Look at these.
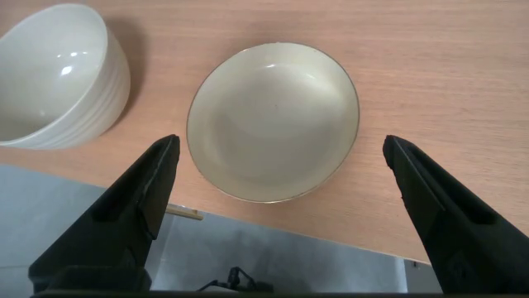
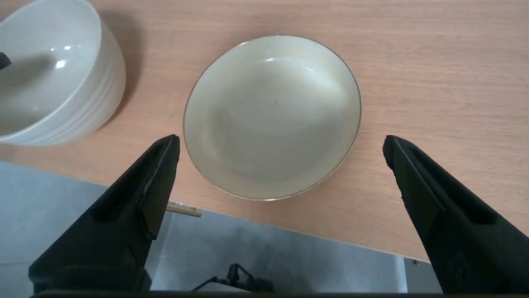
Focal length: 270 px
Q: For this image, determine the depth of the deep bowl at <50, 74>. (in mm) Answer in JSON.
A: {"estimate_mm": 286}
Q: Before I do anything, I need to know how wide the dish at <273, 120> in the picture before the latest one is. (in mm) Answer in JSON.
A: {"estimate_mm": 140}
